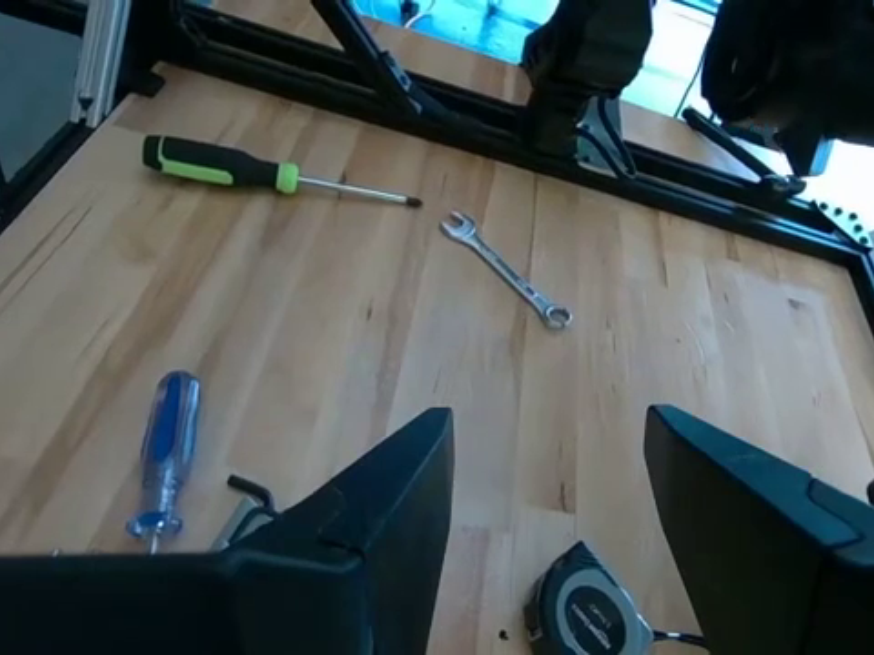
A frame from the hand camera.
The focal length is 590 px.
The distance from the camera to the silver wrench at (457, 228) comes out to 19.8 in.
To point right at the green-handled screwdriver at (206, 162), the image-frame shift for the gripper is up.
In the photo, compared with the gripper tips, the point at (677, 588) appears lower.
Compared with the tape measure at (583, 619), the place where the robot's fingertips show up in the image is higher.
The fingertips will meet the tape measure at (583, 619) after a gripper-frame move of 1.3 in right, 7.8 in down and 5.6 in forward.
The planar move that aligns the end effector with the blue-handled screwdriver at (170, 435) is 7.5 in left and 4.4 in down.
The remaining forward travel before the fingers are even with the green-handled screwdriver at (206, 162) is 14.1 in.
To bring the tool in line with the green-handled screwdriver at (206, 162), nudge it left.
